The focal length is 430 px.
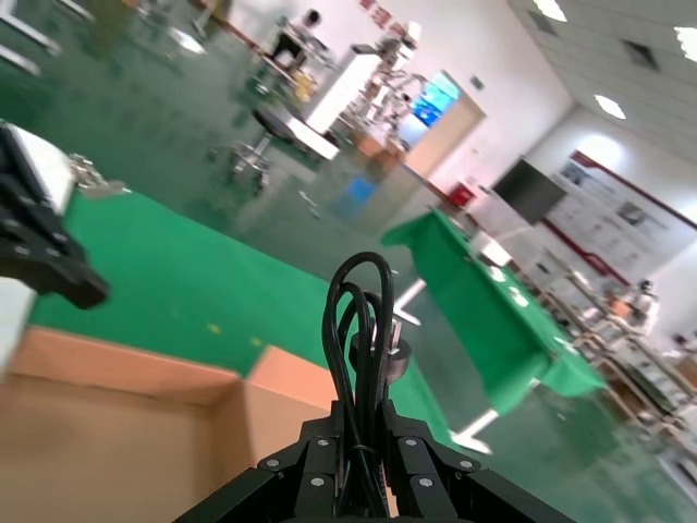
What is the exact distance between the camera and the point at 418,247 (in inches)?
96.43

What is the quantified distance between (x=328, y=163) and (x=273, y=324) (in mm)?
4496

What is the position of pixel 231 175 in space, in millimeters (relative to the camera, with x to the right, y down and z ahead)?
(-839, -617, 3004)

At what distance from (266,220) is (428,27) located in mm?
5339

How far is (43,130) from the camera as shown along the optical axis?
2.067 meters

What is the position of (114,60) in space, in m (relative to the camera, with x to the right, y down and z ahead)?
(-1.797, -1.549, 3.220)

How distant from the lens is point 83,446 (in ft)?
1.023

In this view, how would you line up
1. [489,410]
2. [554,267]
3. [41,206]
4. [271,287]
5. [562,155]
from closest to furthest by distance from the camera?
[41,206] < [271,287] < [489,410] < [554,267] < [562,155]

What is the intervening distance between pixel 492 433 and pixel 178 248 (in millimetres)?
2201

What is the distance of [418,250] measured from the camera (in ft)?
8.003

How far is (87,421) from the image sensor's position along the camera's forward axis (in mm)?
327

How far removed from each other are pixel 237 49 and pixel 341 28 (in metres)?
1.625

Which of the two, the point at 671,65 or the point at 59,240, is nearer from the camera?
the point at 59,240

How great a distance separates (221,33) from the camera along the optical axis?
20.772ft

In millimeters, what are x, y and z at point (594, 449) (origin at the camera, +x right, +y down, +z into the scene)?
(1857, 1418, 3219)

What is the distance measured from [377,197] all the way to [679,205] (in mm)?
4085

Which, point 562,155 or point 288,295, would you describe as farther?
point 562,155

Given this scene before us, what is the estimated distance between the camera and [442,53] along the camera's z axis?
673.4 cm

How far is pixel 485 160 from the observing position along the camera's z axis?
299.14 inches

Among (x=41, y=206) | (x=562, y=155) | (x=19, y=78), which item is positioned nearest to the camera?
(x=41, y=206)

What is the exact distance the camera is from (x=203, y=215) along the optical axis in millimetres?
2386

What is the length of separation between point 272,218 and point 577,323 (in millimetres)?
4392

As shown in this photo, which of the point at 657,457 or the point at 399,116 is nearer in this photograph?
the point at 657,457
